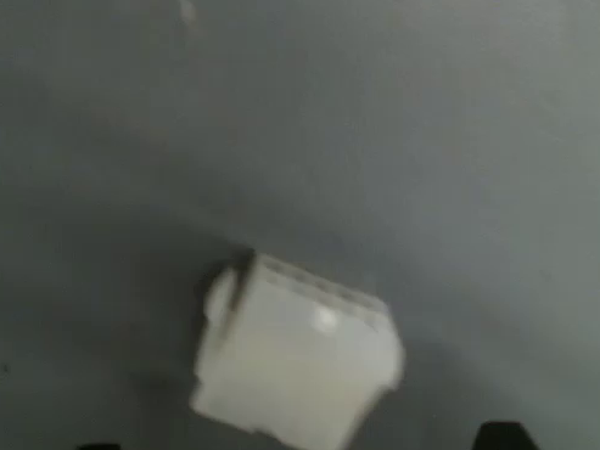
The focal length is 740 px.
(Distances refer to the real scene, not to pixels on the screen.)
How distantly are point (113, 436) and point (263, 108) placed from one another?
0.216 ft

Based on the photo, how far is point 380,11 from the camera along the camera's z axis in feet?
0.341

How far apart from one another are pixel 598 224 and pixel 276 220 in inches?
1.99

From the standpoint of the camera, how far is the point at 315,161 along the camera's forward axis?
4.43 inches

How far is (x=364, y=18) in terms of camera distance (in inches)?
4.11

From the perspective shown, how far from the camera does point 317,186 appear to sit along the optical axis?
4.50 inches

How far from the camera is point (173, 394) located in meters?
0.129

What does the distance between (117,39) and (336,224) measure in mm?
43

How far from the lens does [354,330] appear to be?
0.114 m

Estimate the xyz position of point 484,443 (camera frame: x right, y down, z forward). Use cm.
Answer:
(2.5, 3.0, 10.4)

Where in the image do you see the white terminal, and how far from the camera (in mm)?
(297, 370), 116 mm

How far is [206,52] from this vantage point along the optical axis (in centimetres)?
10.5

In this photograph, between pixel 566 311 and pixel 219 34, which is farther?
pixel 566 311

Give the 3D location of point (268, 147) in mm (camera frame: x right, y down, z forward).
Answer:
(-5, -12, 111)

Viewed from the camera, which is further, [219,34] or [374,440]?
[374,440]

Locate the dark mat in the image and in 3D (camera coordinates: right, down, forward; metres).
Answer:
(364,96), at (0.009, -0.019, 0.109)

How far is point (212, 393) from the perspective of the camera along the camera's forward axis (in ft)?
0.384

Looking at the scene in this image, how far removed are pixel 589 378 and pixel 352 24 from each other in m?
0.075
